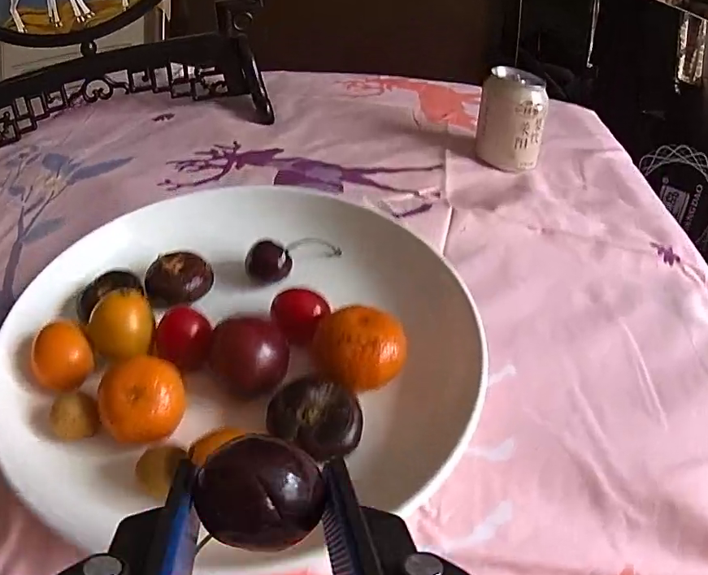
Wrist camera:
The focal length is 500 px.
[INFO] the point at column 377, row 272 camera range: 300 mm
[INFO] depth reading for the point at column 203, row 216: 321 mm
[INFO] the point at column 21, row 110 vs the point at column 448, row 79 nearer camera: the point at column 21, row 110
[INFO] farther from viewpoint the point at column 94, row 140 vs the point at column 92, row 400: the point at column 94, row 140
